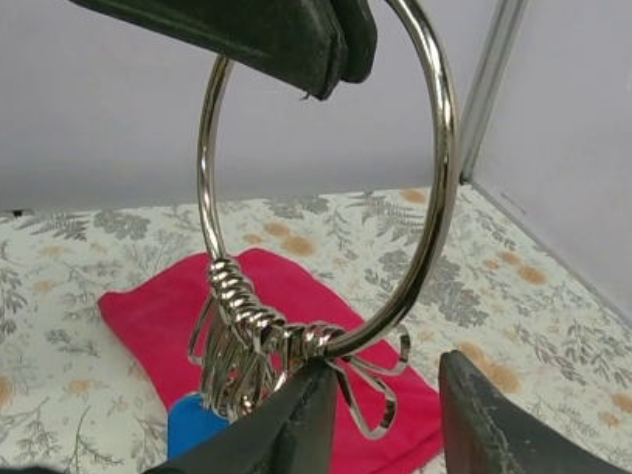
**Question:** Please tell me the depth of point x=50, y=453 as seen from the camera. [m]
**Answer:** Measured from the camera, point x=50, y=453 is 0.454 m away.

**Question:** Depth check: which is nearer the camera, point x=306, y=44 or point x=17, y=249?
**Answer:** In the comparison between point x=306, y=44 and point x=17, y=249, the closer to the camera is point x=306, y=44.

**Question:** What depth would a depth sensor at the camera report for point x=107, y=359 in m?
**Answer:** Point x=107, y=359 lies at roughly 0.539 m from the camera.

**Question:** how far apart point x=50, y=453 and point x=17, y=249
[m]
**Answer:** The Euclidean distance from point x=50, y=453 to point x=17, y=249 measures 0.262 m.

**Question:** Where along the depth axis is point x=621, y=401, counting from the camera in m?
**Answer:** The camera sees point x=621, y=401 at a depth of 0.588 m.

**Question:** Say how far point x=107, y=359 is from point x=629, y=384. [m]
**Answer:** Point x=629, y=384 lies at a distance from point x=107, y=359 of about 0.524 m.

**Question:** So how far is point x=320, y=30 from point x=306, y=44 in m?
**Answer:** Point x=306, y=44 lies at a distance from point x=320, y=30 of about 0.004 m.

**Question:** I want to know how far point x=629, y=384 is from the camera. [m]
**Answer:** The depth of point x=629, y=384 is 0.611 m.

